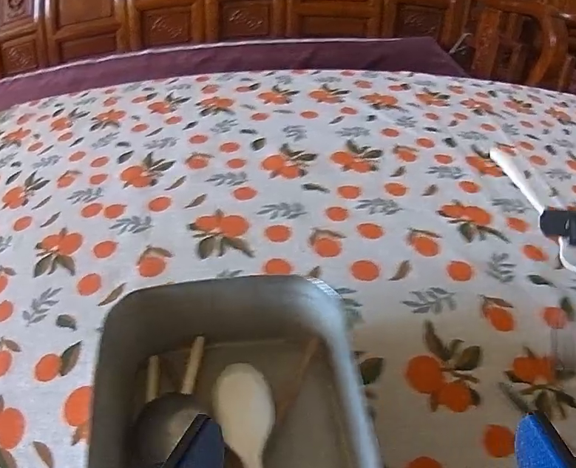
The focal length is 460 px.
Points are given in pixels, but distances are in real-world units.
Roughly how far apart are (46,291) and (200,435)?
263mm

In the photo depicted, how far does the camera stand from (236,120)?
508 millimetres

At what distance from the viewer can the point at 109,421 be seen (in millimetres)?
191

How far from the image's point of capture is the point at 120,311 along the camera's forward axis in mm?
226

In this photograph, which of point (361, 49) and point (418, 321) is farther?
point (361, 49)

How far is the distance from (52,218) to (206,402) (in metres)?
0.249

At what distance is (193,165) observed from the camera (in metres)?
0.434

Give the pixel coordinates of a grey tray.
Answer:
[365,448]

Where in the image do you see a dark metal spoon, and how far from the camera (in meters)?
(165,426), 0.216 meters

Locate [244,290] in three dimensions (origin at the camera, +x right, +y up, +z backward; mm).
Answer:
(-24, -30, -242)

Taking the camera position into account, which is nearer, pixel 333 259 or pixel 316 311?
pixel 316 311

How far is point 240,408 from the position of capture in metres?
0.217

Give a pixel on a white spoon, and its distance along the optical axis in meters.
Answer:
[254,448], 0.197 meters

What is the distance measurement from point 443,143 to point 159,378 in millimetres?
381

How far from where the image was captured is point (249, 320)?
255mm

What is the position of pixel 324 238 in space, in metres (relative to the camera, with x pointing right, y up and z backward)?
(0.027, -0.003, -0.346)

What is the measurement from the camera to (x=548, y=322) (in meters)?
0.276

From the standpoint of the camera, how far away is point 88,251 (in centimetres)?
34.2

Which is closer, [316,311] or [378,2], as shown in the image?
[316,311]

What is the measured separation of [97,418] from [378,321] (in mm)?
180
